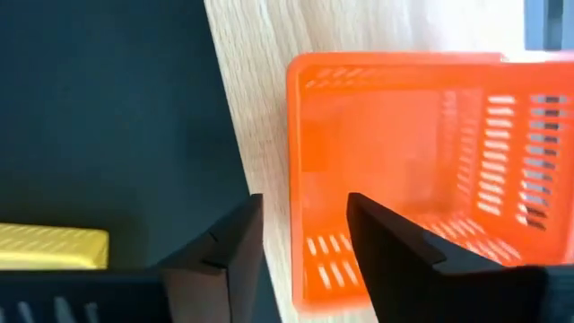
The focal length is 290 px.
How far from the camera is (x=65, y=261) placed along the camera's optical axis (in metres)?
0.160

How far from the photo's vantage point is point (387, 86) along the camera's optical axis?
18.3cm

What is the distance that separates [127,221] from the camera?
8.34 inches

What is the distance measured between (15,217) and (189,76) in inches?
6.03

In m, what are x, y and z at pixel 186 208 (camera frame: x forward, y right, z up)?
(0.218, -0.075, -0.035)

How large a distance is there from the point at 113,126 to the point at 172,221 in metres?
0.079

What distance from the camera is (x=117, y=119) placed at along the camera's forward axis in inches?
7.79

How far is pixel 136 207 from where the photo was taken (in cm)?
21.2

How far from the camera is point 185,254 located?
0.207 feet

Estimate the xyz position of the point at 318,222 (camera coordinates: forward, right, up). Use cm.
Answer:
(20.0, 2.1, -4.2)

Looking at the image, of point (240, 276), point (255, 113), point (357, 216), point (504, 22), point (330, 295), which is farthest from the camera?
point (504, 22)

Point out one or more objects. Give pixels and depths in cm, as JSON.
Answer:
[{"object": "orange basket", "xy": [413, 170], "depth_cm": 20.6}]

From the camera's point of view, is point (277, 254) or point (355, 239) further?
point (277, 254)

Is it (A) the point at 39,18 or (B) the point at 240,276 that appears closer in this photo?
(B) the point at 240,276

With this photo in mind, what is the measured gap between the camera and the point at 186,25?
0.194 meters

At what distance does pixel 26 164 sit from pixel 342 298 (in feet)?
0.712

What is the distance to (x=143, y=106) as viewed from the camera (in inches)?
7.84
